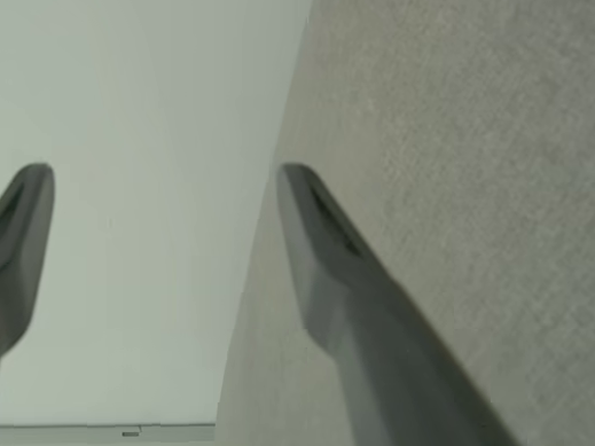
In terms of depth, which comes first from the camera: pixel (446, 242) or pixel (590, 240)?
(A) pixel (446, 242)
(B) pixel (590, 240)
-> B
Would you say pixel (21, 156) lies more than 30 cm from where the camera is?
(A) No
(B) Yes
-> B
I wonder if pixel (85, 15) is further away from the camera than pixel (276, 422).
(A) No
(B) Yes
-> B
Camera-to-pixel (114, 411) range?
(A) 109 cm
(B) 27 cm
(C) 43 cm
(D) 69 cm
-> A
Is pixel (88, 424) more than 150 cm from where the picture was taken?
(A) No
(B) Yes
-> A
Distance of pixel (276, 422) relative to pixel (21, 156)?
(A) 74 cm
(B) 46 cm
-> B
